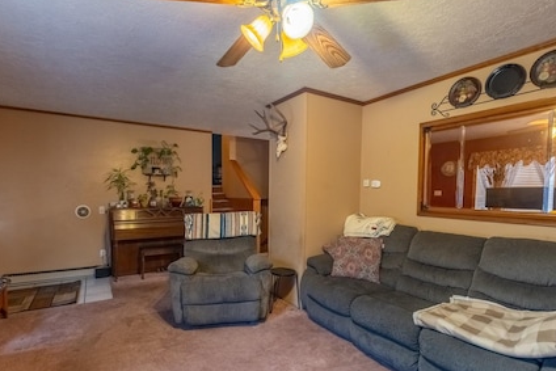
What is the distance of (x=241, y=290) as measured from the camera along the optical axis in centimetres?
280

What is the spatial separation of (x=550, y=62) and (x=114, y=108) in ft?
14.1

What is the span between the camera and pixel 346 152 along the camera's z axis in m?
3.68

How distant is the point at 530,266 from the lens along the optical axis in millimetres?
2159

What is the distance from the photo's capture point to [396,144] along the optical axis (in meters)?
3.47

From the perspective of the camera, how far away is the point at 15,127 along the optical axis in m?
3.97

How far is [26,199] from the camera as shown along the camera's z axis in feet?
13.1

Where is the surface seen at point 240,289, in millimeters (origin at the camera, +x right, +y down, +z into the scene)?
(-351, 956, 2794)

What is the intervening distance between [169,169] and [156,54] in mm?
2822

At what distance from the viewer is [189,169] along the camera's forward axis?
5.25 m

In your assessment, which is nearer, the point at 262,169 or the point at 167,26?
the point at 167,26

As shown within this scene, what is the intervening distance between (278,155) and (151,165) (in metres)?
2.28

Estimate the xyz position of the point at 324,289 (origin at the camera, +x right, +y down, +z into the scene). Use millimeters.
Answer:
(406, 937, 2769)

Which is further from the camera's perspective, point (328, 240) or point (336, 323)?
point (328, 240)

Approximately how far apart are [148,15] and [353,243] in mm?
2513

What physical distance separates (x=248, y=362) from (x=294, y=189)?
1.82 meters

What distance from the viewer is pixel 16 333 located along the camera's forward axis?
8.30 ft

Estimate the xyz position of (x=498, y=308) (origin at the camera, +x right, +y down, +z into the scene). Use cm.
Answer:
(145, 82, 208)

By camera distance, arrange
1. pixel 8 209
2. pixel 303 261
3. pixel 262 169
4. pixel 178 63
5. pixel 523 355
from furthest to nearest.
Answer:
pixel 262 169, pixel 8 209, pixel 303 261, pixel 178 63, pixel 523 355

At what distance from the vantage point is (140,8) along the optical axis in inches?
73.0

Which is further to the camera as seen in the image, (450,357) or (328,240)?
(328,240)

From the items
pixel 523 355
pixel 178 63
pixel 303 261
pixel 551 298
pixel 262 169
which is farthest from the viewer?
pixel 262 169

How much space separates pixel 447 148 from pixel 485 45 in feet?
3.05
